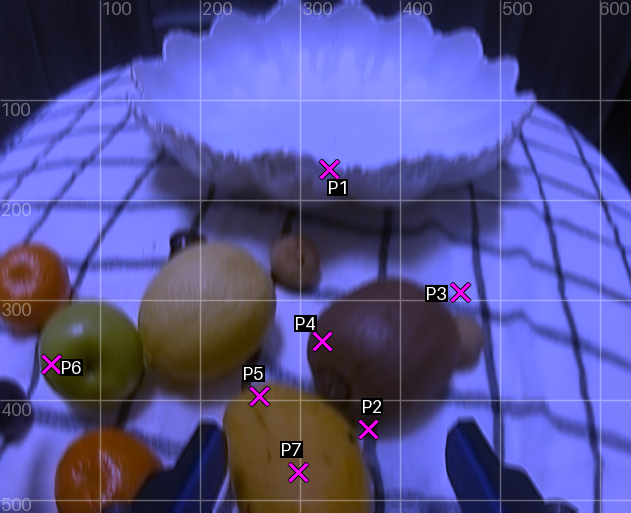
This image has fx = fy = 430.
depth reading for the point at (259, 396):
154mm
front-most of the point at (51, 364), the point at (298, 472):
the point at (298, 472)
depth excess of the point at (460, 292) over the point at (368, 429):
55mm
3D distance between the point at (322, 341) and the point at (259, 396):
32mm
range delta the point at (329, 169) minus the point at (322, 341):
37mm
